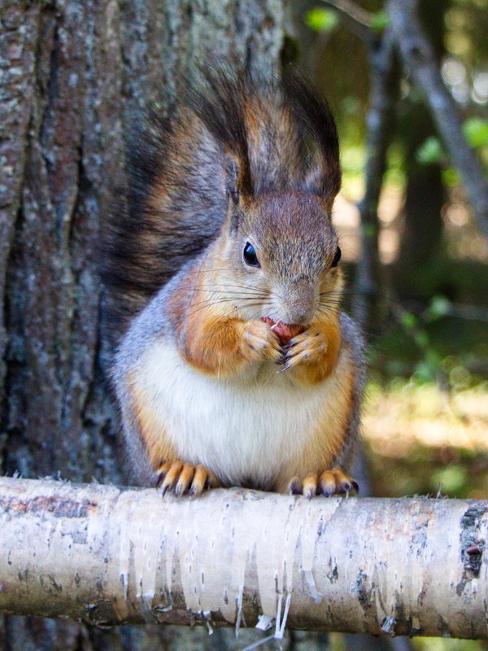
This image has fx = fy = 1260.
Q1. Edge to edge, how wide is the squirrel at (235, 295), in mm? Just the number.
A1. 96

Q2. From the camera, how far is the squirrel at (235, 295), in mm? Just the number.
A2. 508

